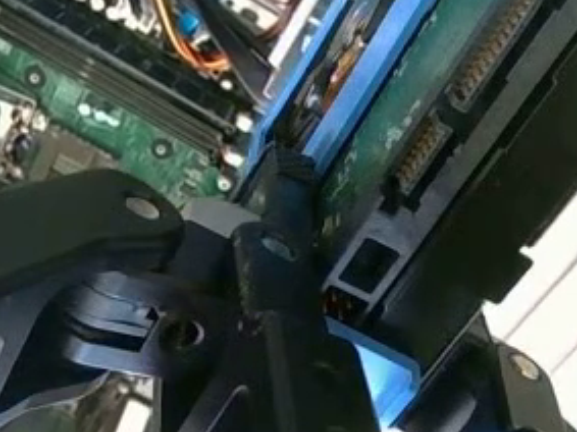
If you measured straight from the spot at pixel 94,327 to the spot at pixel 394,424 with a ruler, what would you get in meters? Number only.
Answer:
0.054
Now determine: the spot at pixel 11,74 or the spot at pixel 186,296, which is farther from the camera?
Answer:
spot at pixel 11,74
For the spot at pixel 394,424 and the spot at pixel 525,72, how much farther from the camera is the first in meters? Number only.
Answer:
0.021
